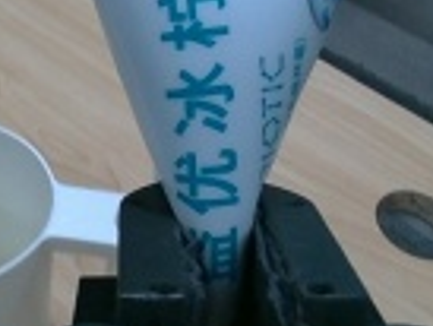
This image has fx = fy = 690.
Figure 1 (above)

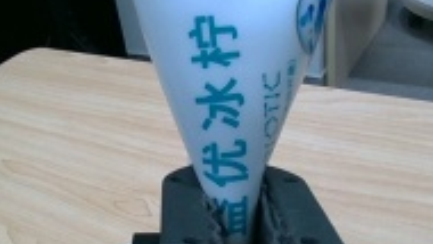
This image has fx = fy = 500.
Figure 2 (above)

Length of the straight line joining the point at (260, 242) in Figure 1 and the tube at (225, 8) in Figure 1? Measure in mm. 31
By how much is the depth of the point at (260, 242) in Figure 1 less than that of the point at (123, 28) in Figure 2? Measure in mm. 1610
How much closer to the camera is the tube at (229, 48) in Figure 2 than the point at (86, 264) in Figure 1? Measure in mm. 256
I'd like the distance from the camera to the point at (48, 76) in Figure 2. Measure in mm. 520
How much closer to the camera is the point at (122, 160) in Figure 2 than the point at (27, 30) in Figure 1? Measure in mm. 78
